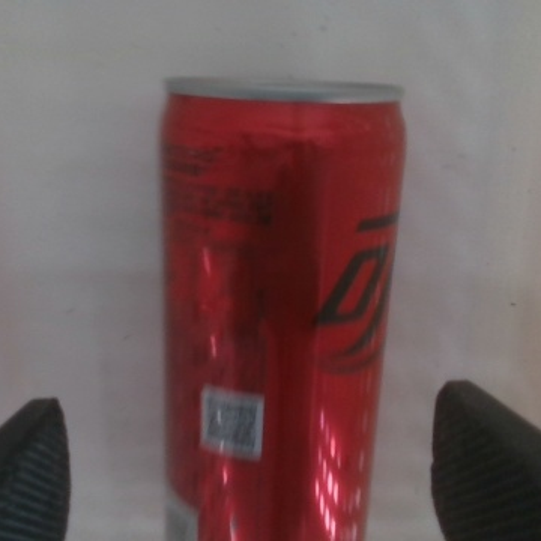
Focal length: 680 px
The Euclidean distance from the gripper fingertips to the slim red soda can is 0.044m.
